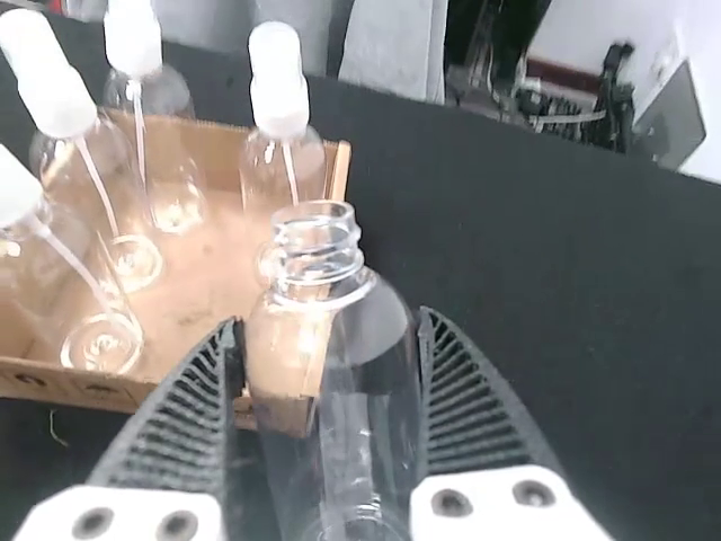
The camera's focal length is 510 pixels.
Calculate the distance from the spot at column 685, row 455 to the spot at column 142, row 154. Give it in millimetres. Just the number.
319
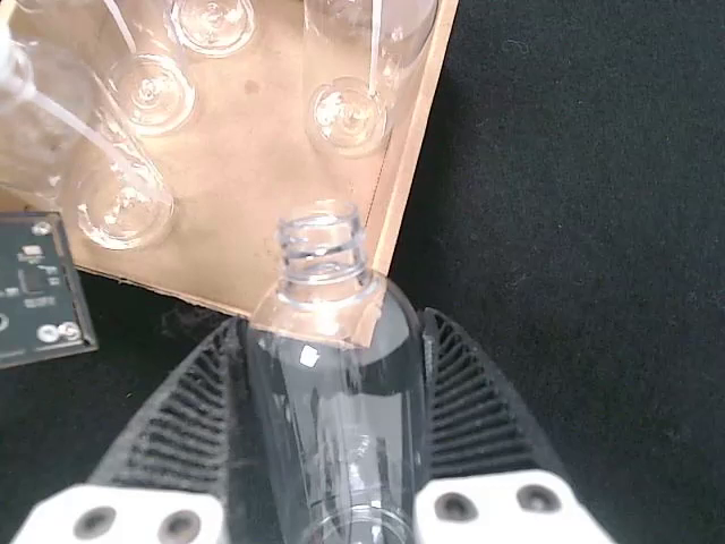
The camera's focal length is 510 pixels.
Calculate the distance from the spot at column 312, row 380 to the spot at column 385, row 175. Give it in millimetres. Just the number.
122
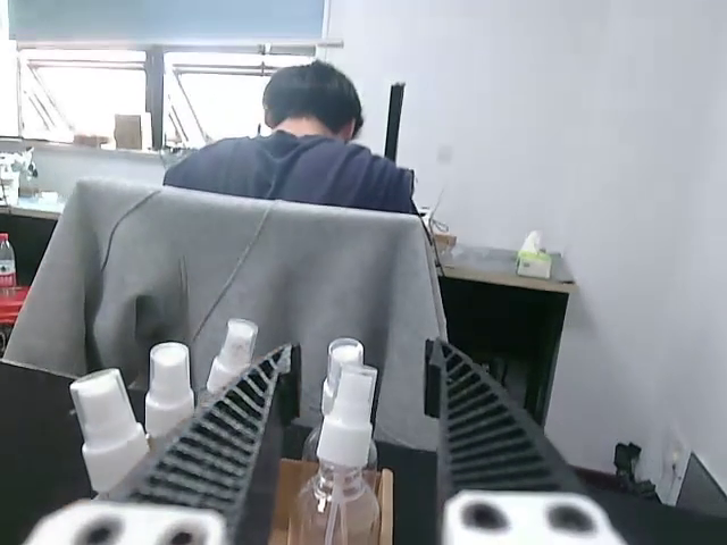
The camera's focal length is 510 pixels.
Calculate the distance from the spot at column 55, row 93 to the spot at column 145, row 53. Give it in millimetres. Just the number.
689
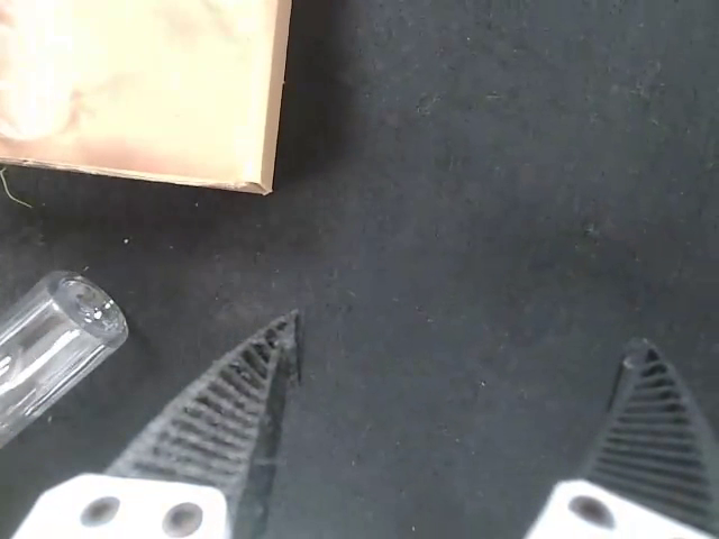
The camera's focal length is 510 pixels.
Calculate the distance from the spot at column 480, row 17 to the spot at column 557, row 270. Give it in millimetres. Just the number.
123
